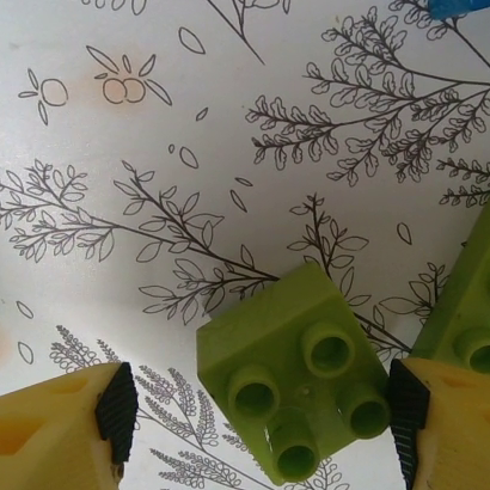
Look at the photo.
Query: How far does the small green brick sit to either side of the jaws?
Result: right 0.7 cm
